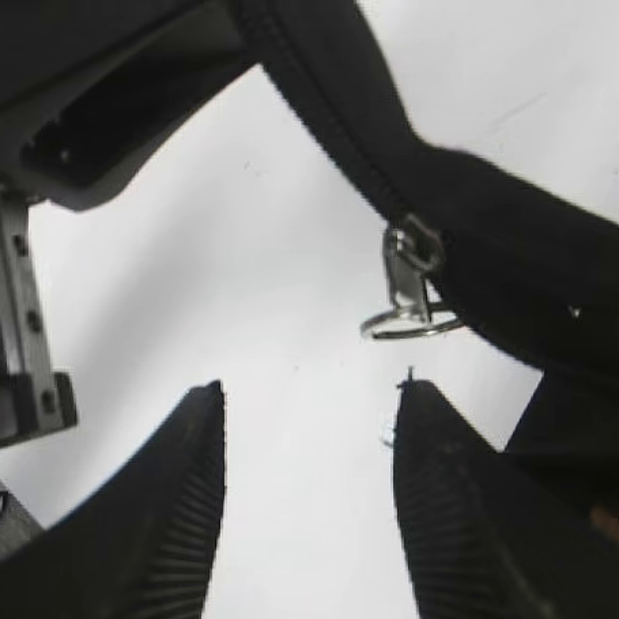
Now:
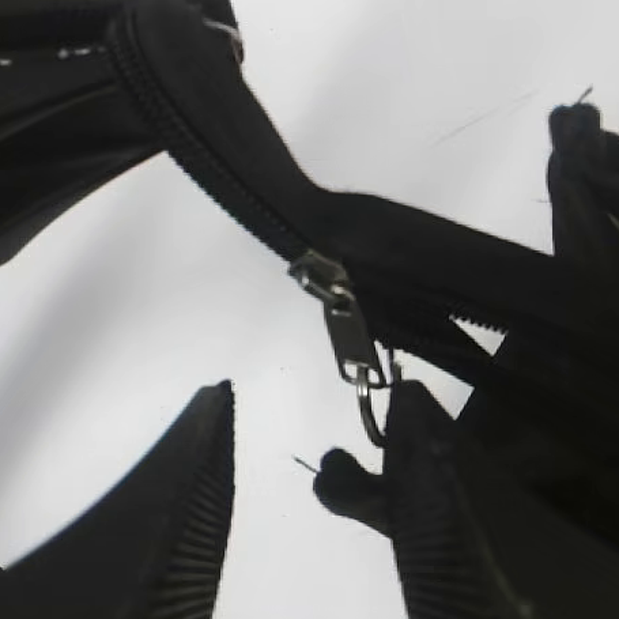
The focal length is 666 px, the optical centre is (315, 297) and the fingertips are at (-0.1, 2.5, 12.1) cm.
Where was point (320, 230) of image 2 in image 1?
[421, 192]
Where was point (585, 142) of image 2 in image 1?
out of view
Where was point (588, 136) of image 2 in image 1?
out of view
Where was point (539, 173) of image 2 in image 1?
out of view
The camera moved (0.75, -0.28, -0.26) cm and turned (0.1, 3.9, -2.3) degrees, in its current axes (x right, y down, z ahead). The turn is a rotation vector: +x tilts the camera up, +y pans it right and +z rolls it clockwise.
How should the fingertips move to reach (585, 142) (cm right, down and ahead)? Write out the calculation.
Match in image 1: out of view, so can't triangulate
Estimated depth ≈ 13.5 cm
Right of the camera = (x - centre x) * depth / focal length = (585 - 315) * 13.5 / 666 = 5.5 cm
Down from the camera = (y - centre y) * depth / focal length = (142 - 297) * 13.5 / 666 = -3.1 cm
From the fingertips = (right, down, depth) - fingertips = (5.5, -3.1, 13.5) - (-0.1, 2.5, 12.1) = (5.6, -5.6, 1.4) cm
If I closed now, would that point be between the fingertips? no
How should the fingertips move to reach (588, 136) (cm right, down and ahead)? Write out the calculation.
Match in image 1: out of view, so can't triangulate
Estimated depth ≈ 13.5 cm
Right of the camera = (x - centre x) * depth / focal length = (588 - 315) * 13.5 / 666 = 5.5 cm
Down from the camera = (y - centre y) * depth / focal length = (136 - 297) * 13.5 / 666 = -3.3 cm
From the fingertips = (right, down, depth) - fingertips = (5.5, -3.3, 13.5) - (-0.1, 2.5, 12.1) = (5.6, -5.8, 1.4) cm
If I closed now, would that point be between the fingertips? no
